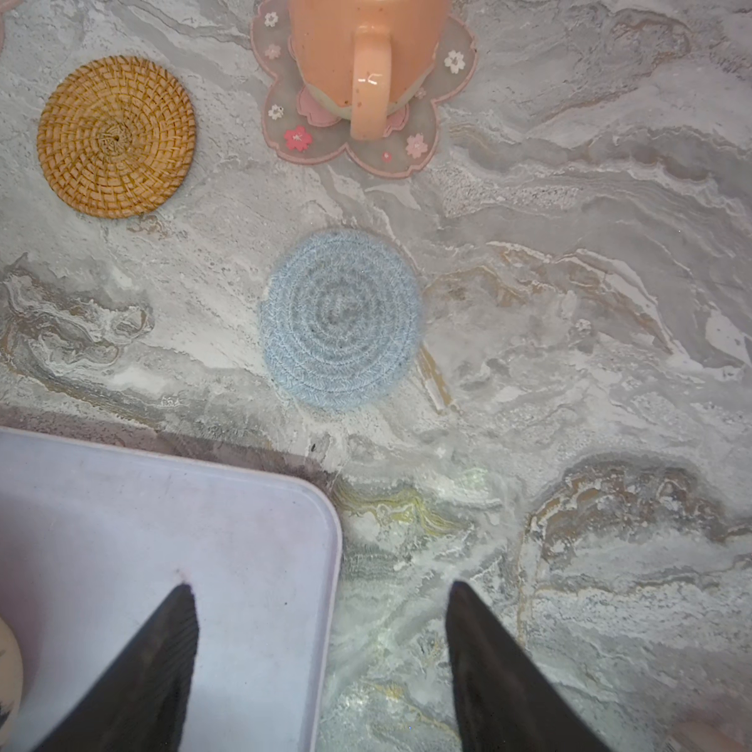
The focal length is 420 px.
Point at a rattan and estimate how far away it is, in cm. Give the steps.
Position in the image: (116, 136)
Endpoints: (116, 56), (116, 218)
Apparent span = 218 - 56 = 162 px
True span ~ 10.7 cm
Depth = focal length * true span / apparent span = 420 * 10.7 / 162 = 27.7 cm
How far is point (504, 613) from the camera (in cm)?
25.4
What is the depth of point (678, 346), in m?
0.269
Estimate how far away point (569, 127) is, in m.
0.285
